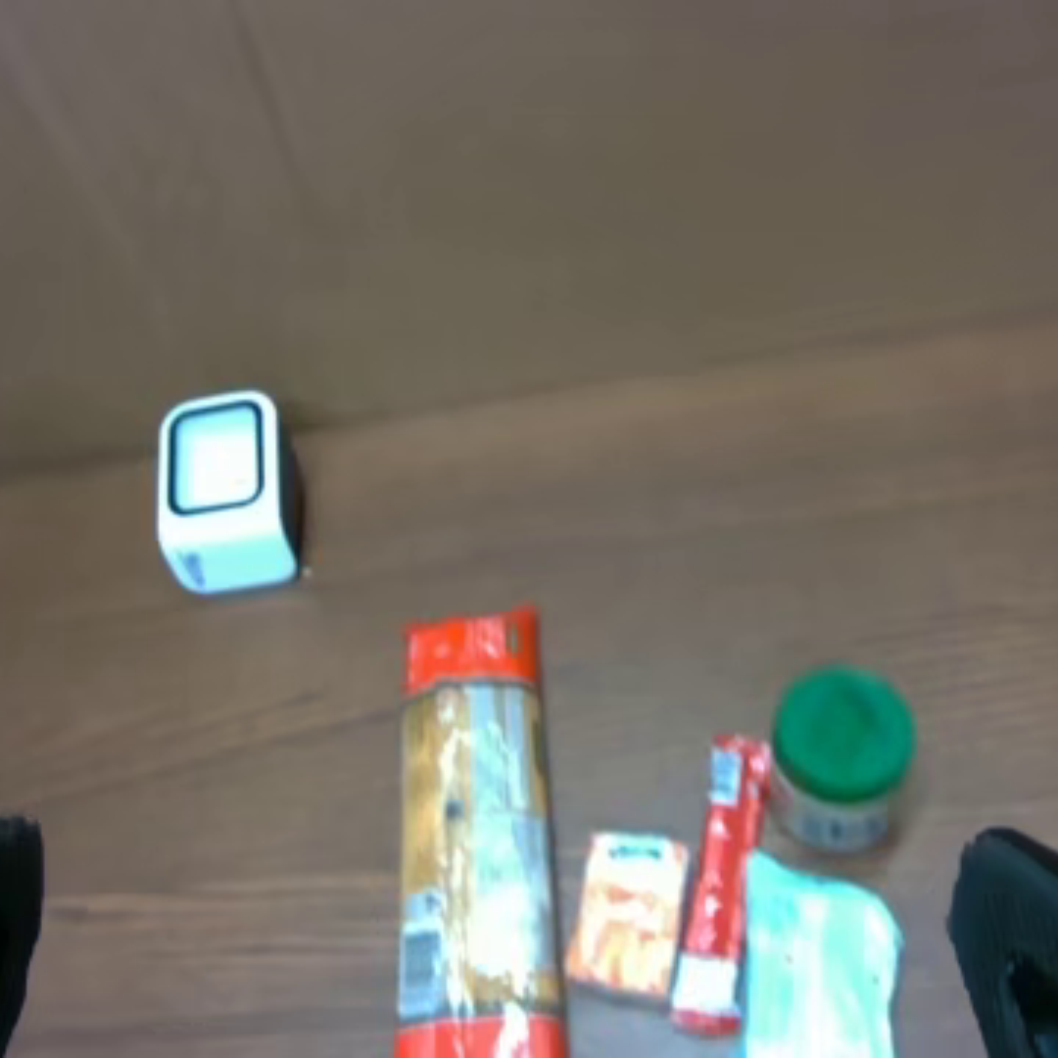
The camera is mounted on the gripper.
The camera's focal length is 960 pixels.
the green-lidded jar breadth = 0.063m
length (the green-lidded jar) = 0.094m
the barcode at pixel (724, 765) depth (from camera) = 0.538m
